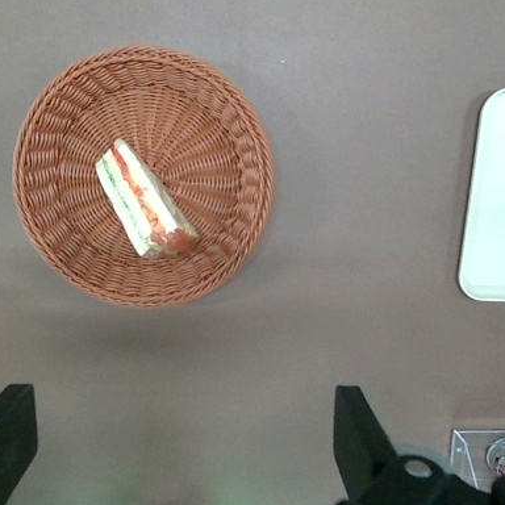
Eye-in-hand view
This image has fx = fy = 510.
<question>Fingertips to the sandwich: how far? (in cm) Answer in JSON.</question>
<answer>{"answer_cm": 38.4}</answer>
